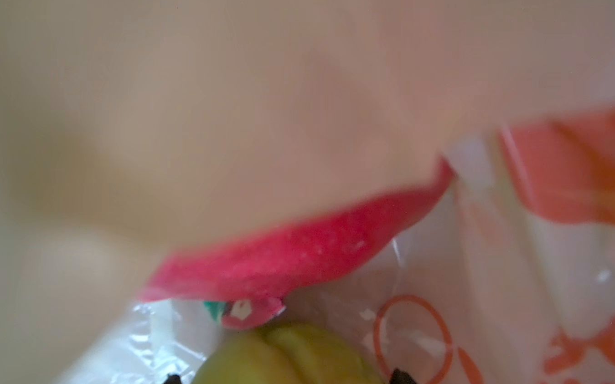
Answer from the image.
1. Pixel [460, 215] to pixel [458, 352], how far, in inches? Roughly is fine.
2 inches
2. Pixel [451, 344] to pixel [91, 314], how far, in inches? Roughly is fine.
6 inches
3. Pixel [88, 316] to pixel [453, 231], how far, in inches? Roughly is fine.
6 inches
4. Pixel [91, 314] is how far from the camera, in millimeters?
111 millimeters
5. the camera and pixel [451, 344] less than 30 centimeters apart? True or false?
True
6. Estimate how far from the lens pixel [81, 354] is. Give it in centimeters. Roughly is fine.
11 centimeters
